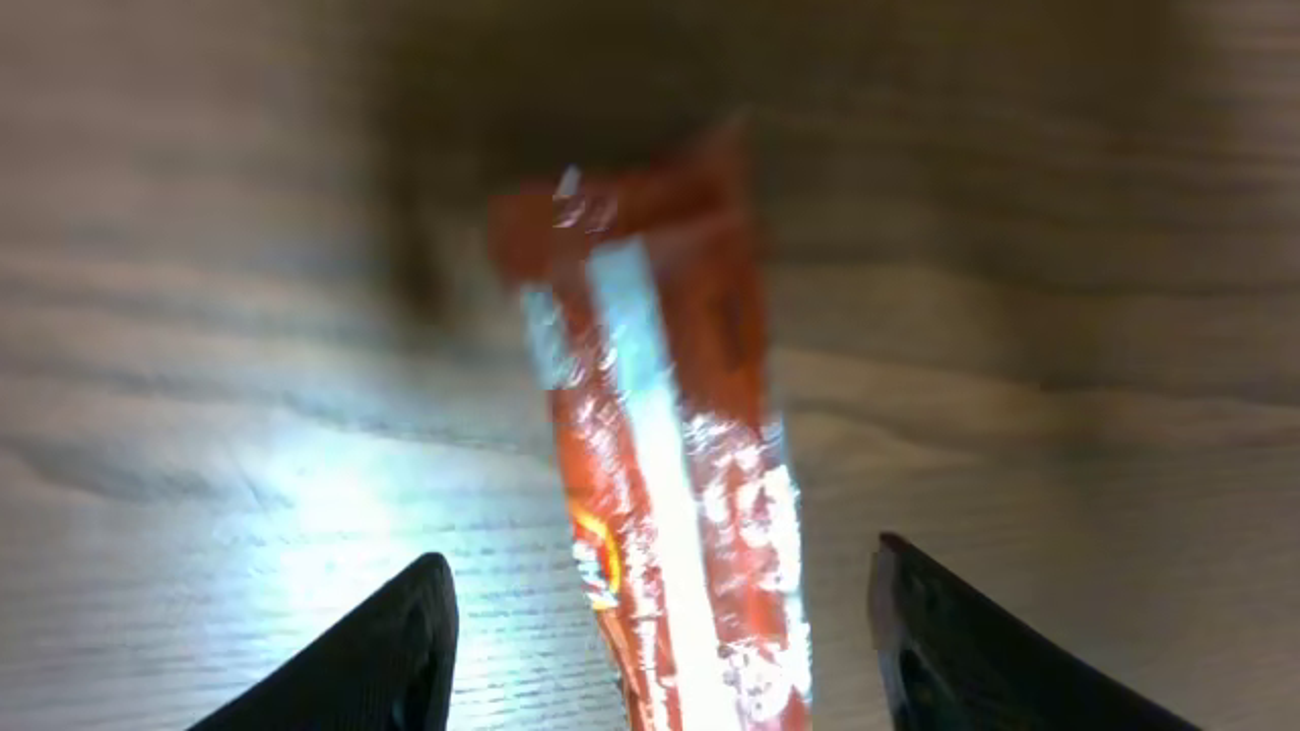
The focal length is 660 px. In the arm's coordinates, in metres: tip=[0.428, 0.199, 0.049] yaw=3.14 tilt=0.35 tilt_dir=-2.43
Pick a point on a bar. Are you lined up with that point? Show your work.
Bar: at (671, 506)
Spot straight below the gripper: (591, 495)
Error right in the image: about 0.016 m
Error up in the image: about -0.004 m
Image right, in the arm's axes = (cos(yaw), sin(yaw)) = (cos(3.14), sin(3.14)) = (-1.000, 0.002)
Image up, in the arm's axes = (-sin(yaw), cos(yaw)) = (-0.002, -1.000)
Move = error right * image right + error up * image up = 0.016 * (-1.000, 0.002) + (-0.004) * (-0.002, -1.000) = (-0.016, 0.004) m
New position = tip + move = (0.428, 0.199) + (-0.016, 0.004) = (0.412, 0.203) m
Distance to move = sqrt((-0.016)^2 + 0.004^2) = 0.016 m
Lined up (within 0.02 m)? 0.016 < 0.02, so yes
